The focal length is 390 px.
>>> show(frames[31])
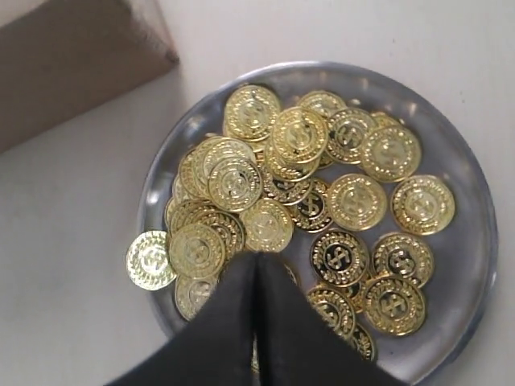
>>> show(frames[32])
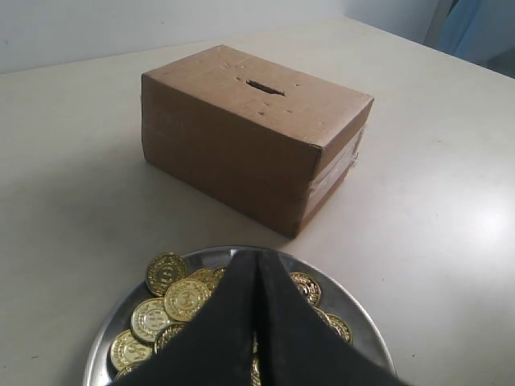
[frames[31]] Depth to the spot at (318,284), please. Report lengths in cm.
Somewhere near 23.7 cm.
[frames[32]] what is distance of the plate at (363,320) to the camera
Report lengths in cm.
About 30.2 cm.
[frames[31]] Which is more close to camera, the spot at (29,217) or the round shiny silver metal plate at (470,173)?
The round shiny silver metal plate at (470,173) is closer.
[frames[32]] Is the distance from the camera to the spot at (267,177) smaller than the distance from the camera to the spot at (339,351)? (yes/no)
no
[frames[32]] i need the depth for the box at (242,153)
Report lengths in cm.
35.6 cm.
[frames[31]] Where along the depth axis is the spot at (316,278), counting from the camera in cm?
The depth is 23.8 cm.
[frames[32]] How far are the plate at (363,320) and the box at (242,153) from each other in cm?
16.9 cm or so.
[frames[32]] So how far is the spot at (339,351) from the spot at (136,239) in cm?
About 31.2 cm.
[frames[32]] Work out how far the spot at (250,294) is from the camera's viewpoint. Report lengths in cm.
The spot at (250,294) sits about 9.1 cm away.
